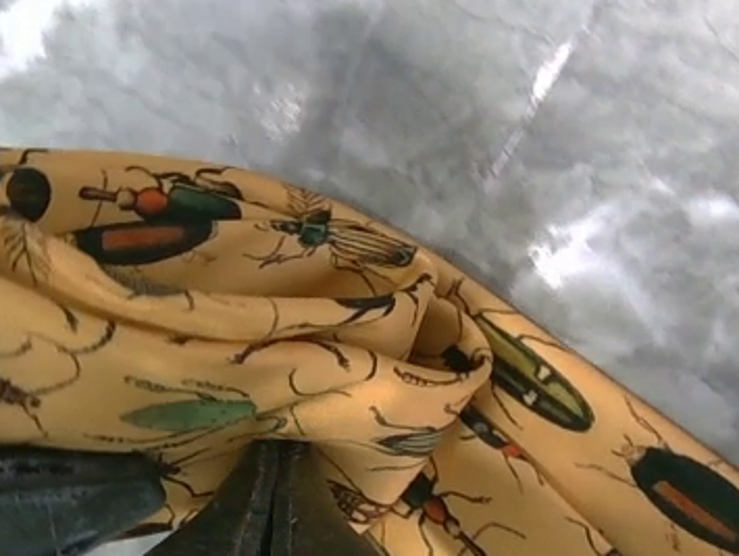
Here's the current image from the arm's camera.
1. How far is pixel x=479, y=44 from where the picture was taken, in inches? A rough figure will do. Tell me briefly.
Measured from the camera, pixel x=479, y=44 is 5 inches away.
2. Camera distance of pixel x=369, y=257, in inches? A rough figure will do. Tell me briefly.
The depth of pixel x=369, y=257 is 5 inches.
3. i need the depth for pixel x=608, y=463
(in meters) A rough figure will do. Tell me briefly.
The range from the camera to pixel x=608, y=463 is 0.14 meters.
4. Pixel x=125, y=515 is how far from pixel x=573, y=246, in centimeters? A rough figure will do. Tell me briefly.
The distance from pixel x=573, y=246 to pixel x=125, y=515 is 8 centimeters.
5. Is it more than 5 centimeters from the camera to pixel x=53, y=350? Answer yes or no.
yes
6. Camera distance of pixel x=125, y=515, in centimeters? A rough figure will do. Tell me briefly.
Relative to the camera, pixel x=125, y=515 sits at a depth of 12 centimeters.
